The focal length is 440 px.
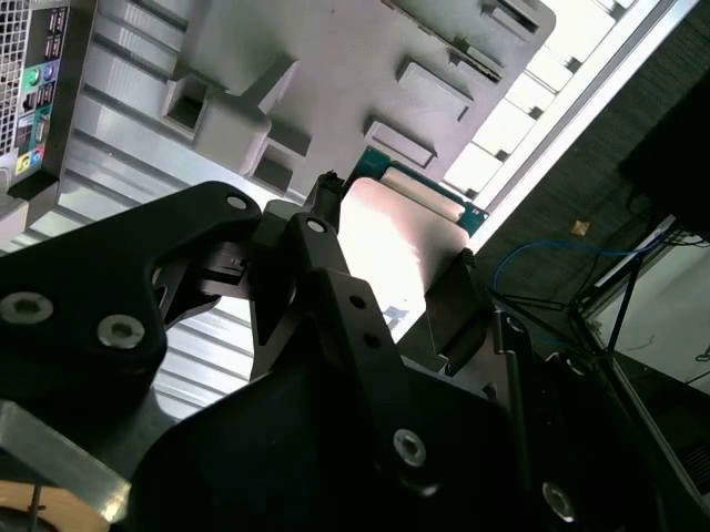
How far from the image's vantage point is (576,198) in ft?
4.239

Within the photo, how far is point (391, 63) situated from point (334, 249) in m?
0.248

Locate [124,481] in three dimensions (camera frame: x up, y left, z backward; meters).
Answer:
(-0.028, 0.030, -0.056)

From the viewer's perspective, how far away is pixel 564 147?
0.349m

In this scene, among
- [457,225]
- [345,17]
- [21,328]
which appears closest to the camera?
[21,328]

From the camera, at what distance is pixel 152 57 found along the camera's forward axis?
0.318 metres

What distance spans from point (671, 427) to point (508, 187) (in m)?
1.798

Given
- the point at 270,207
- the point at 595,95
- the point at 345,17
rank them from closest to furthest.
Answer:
the point at 270,207, the point at 345,17, the point at 595,95

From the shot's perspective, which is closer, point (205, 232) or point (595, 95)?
point (205, 232)

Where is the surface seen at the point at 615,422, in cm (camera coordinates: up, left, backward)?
(-3.5, -5.8, -9.6)

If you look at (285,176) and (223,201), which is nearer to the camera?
(223,201)

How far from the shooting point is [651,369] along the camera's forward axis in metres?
1.536

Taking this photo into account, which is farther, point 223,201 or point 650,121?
point 650,121

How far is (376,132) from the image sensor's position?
33.0cm

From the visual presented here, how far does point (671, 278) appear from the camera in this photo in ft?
4.181

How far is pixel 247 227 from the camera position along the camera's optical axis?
106 mm

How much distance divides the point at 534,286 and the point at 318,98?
132.6 cm

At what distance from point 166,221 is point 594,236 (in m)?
1.496

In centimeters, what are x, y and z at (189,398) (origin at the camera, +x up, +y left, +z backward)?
(-16.5, 20.2, -53.5)

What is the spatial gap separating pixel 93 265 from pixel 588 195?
1.433m

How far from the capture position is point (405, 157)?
33.9cm

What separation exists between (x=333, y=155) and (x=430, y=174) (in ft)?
0.265

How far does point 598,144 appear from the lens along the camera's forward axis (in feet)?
3.927
